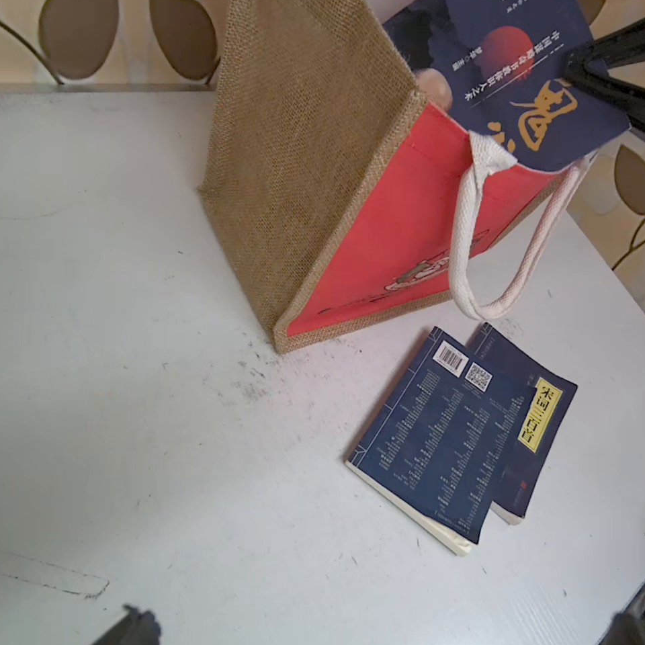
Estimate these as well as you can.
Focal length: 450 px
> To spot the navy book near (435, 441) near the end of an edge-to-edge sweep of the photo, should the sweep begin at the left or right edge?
left
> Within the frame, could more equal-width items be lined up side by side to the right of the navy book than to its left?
no
